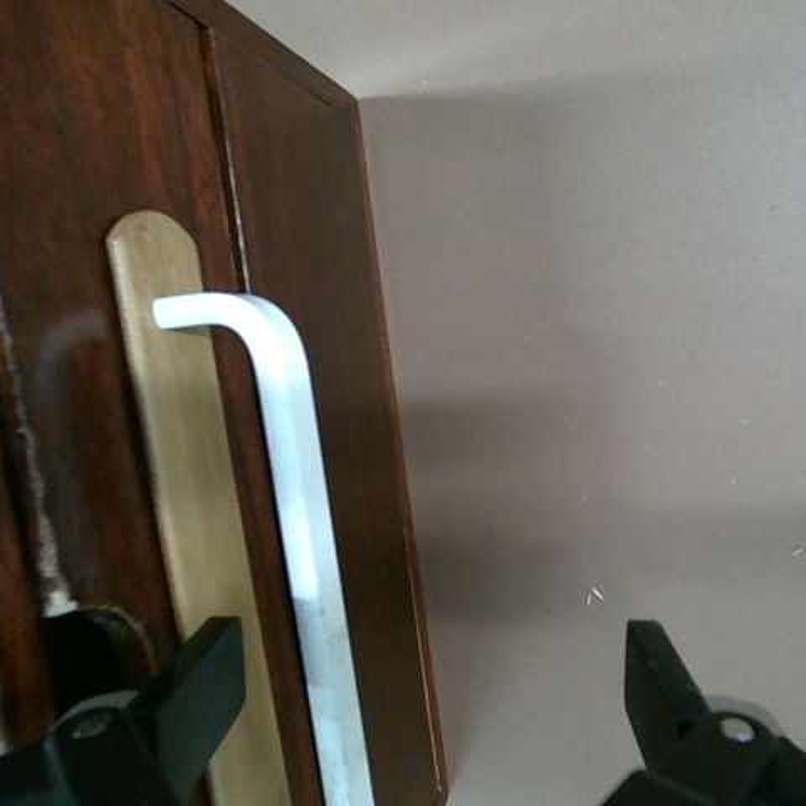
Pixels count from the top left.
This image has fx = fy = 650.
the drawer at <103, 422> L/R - left
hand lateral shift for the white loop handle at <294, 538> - 3.3 centimeters left
